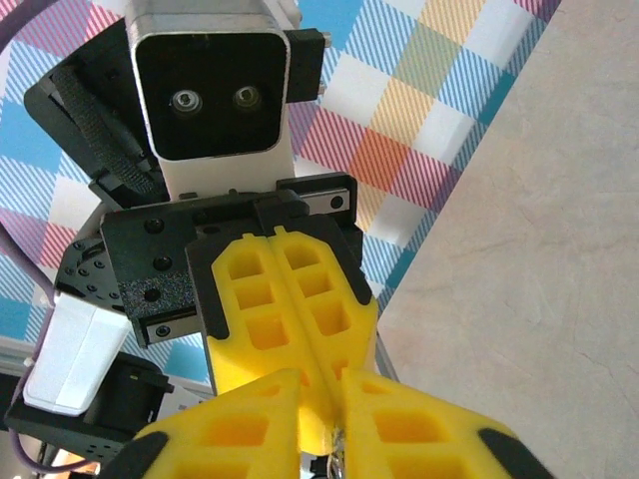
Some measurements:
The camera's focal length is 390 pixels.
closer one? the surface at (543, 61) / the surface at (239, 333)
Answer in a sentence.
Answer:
That would be the surface at (239, 333).
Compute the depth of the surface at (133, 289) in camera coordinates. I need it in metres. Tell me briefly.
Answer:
0.145 meters.
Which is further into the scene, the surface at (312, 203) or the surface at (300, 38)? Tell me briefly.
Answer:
Probably the surface at (312, 203).
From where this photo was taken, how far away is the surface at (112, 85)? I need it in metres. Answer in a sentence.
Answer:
Its depth is about 0.178 meters.
